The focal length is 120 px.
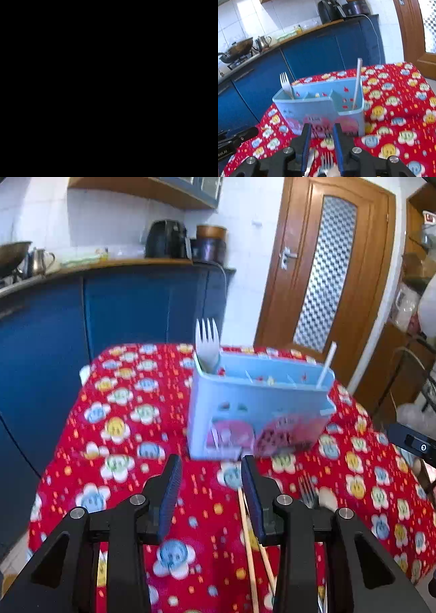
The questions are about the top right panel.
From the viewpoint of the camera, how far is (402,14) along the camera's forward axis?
1.00 meters

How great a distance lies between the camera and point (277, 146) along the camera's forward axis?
10.92 inches

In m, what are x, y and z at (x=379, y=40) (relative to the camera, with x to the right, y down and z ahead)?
(0.662, -0.611, 1.388)

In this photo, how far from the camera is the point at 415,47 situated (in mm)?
1096

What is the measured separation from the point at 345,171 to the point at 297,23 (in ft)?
4.83

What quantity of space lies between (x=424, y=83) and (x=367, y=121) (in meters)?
0.23

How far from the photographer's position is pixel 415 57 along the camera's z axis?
1.17 meters

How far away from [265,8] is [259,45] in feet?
1.47

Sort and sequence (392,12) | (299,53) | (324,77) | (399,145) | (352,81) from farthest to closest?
(392,12) → (299,53) → (324,77) → (352,81) → (399,145)

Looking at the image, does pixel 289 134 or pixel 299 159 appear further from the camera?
pixel 289 134

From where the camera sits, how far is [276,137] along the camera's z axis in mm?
308

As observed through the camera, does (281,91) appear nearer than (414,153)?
No

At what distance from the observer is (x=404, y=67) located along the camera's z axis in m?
0.41

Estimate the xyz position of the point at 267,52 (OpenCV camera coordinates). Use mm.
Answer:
(-371, -234, 701)

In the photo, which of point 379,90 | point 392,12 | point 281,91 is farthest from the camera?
point 392,12

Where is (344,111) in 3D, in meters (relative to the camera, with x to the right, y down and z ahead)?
(0.041, 0.053, 0.289)

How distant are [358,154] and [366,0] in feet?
5.65

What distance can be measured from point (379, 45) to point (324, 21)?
0.74 meters

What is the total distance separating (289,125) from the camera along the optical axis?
284 millimetres

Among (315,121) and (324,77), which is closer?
(315,121)

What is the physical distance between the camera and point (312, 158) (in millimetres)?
222

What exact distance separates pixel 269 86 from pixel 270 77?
0.06 metres

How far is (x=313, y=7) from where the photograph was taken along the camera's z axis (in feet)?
4.26
